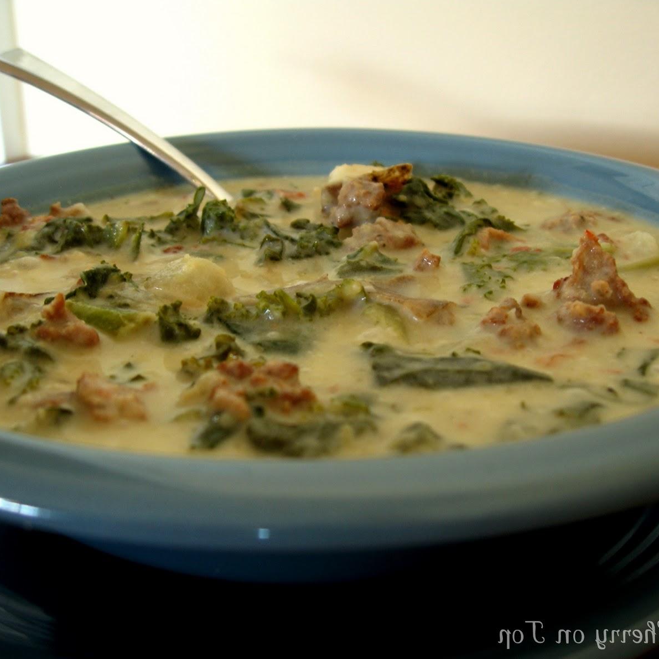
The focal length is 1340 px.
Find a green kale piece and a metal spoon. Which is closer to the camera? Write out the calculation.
Green kale piece: pixel (442, 369), depth ≈ 29.4 cm
Metal spoon: pixel (102, 112), depth ≈ 44.2 cm
Comparison: 29.4 < 44.2
Closer to the camera: green kale piece
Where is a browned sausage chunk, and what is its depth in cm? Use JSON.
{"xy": [598, 280], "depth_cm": 32.6}
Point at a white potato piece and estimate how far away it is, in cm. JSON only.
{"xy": [191, 281], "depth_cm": 34.1}
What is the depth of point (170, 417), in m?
0.281
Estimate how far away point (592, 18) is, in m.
0.448
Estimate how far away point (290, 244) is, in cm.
38.1
